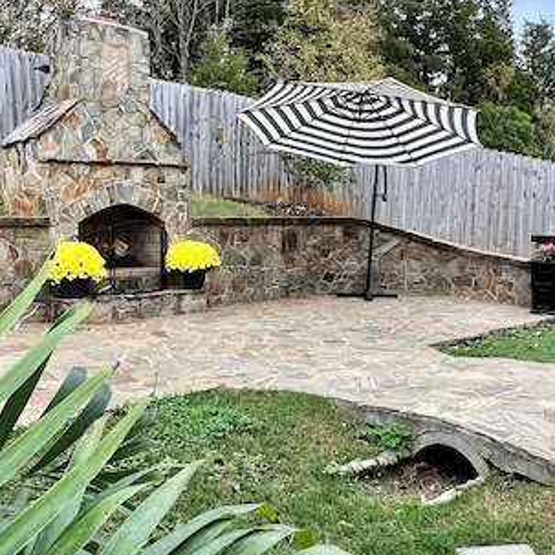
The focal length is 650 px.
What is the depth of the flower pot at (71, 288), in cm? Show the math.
Edges: (52, 287), (90, 287)
True size ≈ 38.2 cm
Apparent size = 90 - 52 = 38 px
Depth = focal length × true size / apparent size = 650 × 38.2 / 38 = 653.4 cm
